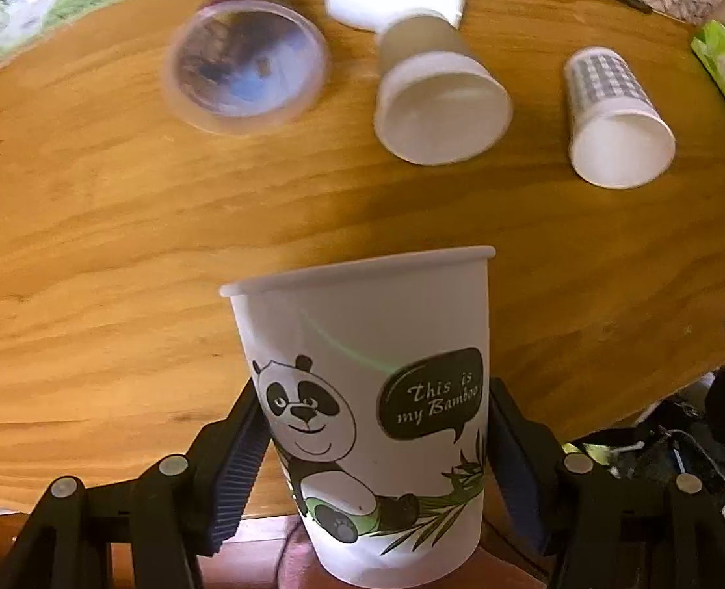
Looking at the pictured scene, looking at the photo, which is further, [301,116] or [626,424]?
[626,424]

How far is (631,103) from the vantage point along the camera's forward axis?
0.172 m

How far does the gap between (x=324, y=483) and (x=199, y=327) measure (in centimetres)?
14.0

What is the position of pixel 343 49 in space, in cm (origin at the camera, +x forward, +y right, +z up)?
(24.6, -1.4, 17.3)

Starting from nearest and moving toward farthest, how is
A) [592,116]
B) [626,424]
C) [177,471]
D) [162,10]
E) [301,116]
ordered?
[177,471], [592,116], [301,116], [162,10], [626,424]

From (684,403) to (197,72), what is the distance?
801mm

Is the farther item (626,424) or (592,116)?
(626,424)

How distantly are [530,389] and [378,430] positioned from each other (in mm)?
153

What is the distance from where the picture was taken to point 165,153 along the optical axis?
21.9 centimetres

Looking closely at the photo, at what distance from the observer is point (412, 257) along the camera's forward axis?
7.4 cm

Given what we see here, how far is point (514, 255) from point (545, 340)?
2.03 inches

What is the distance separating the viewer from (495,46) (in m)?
0.258

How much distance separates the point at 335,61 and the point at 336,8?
0.130 feet

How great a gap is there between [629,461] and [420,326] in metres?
0.662

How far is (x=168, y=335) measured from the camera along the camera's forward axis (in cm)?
19.5

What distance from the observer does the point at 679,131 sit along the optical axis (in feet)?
0.843

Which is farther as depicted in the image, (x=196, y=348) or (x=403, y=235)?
(x=403, y=235)

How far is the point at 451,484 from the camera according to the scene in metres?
0.083

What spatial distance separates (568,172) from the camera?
9.15 inches

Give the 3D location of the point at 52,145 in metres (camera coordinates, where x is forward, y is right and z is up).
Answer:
(0.219, -0.234, 0.110)

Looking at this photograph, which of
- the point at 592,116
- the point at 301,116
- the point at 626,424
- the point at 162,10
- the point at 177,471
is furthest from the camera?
the point at 626,424

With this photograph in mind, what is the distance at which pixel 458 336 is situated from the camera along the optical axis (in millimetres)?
80

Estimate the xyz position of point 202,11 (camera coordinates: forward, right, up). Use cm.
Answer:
(14.3, -7.7, 13.3)
